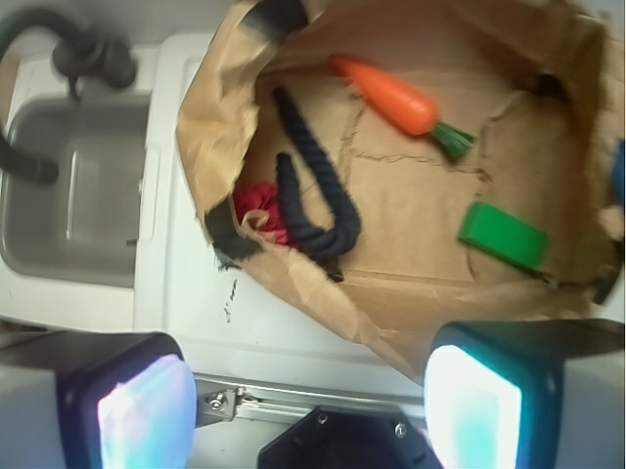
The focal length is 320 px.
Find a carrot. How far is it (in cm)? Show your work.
Position in the image: (403, 105)
Edges: (329, 63), (471, 146)
Size in the image = √((471 - 329)² + (146 - 63)²) = 164 px
Actual size ≈ 12.8 cm
Depth = focal length · actual size / size in the image = 320 · 12.8 / 164 = 25.0 cm
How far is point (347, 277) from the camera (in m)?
0.25
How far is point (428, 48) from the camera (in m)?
0.25
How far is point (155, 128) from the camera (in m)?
0.27
